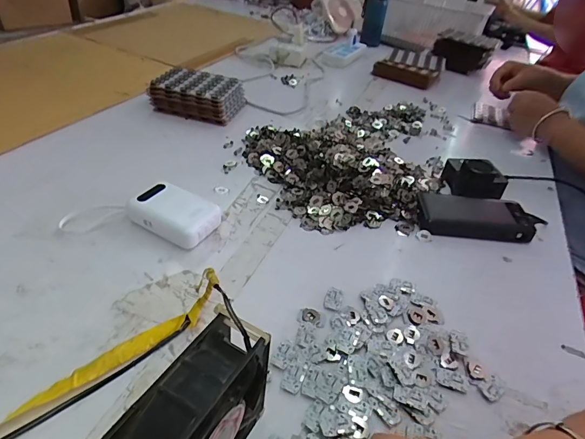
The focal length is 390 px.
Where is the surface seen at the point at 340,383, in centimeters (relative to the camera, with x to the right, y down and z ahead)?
(4.3, 14.8, 35.4)

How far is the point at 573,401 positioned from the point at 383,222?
0.284 m

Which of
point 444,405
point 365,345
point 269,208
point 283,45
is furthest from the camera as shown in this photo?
point 283,45

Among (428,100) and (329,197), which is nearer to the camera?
(329,197)

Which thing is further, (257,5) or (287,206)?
(257,5)

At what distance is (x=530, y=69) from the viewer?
0.921 metres

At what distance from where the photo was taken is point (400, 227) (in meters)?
0.550

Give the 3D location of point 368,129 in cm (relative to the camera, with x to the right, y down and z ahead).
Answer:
(14.9, -17.8, 77.2)

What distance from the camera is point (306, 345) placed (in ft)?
1.269

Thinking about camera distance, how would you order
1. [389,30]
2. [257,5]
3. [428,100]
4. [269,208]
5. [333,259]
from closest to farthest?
1. [333,259]
2. [269,208]
3. [428,100]
4. [389,30]
5. [257,5]

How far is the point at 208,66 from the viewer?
106.7 cm

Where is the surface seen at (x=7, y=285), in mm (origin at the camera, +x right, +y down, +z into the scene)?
(-306, 71, 421)

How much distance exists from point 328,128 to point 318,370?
0.502 metres

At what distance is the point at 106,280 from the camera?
436 millimetres

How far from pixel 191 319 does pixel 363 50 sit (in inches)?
39.78

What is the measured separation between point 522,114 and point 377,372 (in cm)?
75.3

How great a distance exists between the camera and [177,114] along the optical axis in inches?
29.53

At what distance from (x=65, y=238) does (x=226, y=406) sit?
0.333m

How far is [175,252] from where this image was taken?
1.558 ft

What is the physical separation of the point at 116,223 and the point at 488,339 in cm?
45.5

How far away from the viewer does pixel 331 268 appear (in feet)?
1.558

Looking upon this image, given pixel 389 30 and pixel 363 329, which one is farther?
pixel 389 30

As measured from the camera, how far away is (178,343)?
0.386 metres
